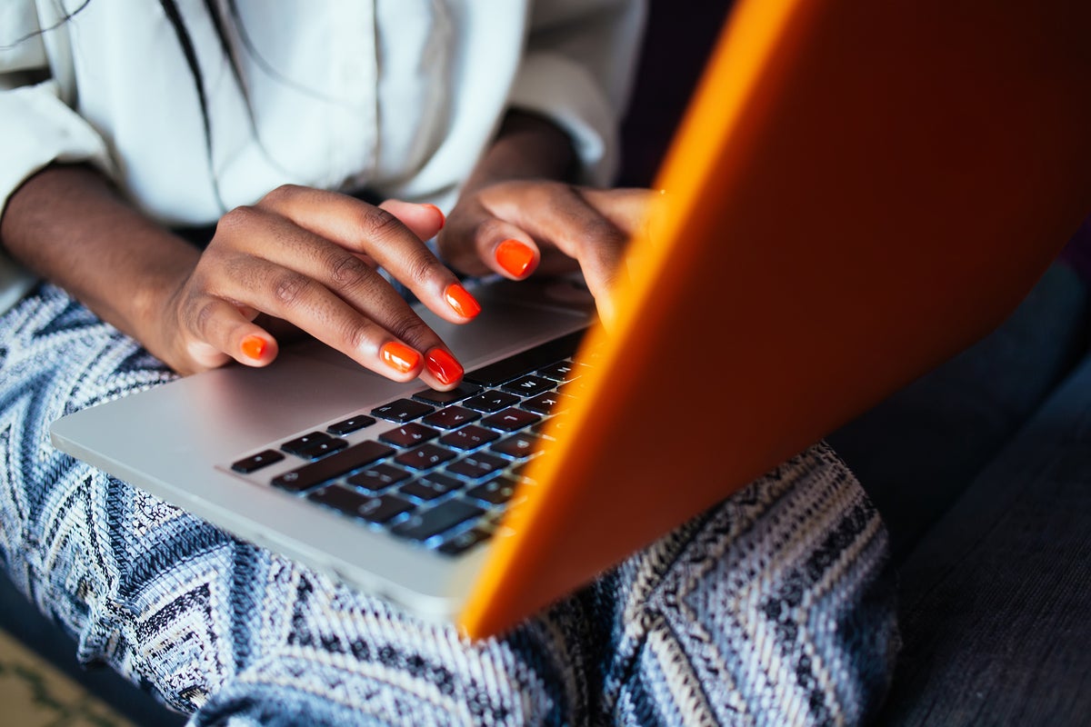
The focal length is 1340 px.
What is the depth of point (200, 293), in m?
0.604
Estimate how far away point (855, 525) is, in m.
0.539
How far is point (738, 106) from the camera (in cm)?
35.5
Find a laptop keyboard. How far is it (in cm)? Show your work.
Position in the image: (430, 453)
Edge pixels: (250, 479), (577, 383)
Size in the image = sqrt((577 - 250)**2 + (479 - 383)**2) = 341 px
Actual size ~ 13.0 cm
Distance from the camera = focal length * actual size / size in the image = 1340 * 13.0 / 341 = 51.1 cm
